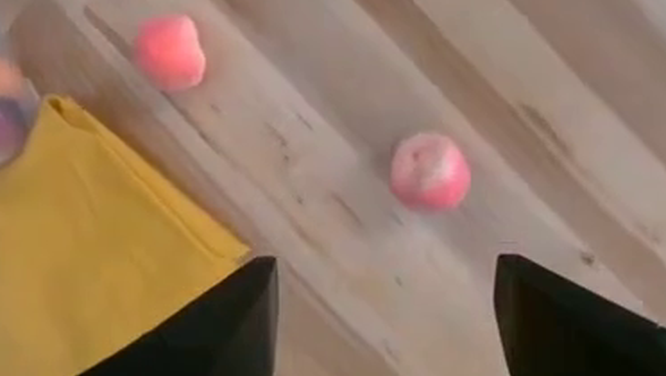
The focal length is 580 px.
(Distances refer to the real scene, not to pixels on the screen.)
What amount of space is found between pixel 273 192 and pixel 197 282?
0.055 meters

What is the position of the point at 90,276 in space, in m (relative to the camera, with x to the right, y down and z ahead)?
(-0.116, 0.042, 0.279)

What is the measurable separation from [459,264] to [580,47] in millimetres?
104

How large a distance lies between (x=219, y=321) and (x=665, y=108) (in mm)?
219

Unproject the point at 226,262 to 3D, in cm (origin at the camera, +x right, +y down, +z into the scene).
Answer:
(-4.9, 3.4, 26.7)

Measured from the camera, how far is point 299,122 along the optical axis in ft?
0.841

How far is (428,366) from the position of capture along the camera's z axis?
272 millimetres

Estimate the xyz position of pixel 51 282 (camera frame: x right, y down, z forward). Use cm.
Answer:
(-13.7, 4.6, 28.3)

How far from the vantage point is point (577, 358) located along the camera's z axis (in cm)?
7.6

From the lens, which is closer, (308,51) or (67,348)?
(308,51)

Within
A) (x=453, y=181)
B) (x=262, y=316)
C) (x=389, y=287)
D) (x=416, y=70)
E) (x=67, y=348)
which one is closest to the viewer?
(x=262, y=316)

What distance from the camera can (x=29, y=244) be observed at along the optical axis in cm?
27.9

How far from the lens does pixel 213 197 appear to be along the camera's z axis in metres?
0.270

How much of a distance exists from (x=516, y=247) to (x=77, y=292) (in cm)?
20.7

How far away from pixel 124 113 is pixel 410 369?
17.9 cm

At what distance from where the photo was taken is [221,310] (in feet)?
0.268

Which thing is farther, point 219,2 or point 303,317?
point 303,317

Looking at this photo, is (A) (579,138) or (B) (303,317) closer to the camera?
(A) (579,138)

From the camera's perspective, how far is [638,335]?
0.237 ft

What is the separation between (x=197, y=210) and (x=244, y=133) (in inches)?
1.61

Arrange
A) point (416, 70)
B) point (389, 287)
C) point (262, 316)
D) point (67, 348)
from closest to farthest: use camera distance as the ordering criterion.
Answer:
point (262, 316) → point (416, 70) → point (389, 287) → point (67, 348)

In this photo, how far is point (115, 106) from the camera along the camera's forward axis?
0.269 m

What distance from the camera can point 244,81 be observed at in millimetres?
257
